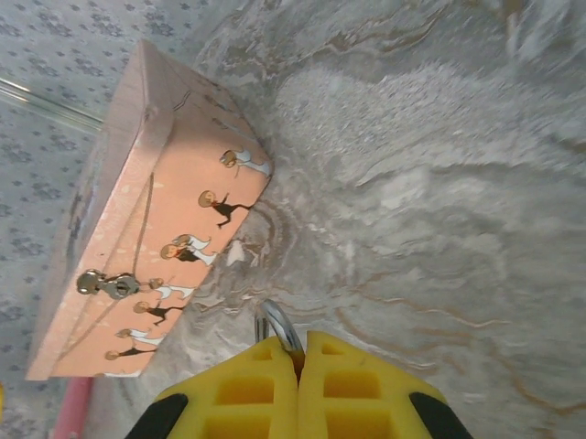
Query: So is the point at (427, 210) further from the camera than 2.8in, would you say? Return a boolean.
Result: true
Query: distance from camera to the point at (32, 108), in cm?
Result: It's about 70cm away.
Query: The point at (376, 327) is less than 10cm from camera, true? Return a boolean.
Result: false
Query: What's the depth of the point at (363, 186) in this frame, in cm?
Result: 17cm or so.
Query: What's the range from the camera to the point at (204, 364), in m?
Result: 0.24m from the camera.
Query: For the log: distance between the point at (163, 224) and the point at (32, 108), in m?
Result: 0.68m or so.
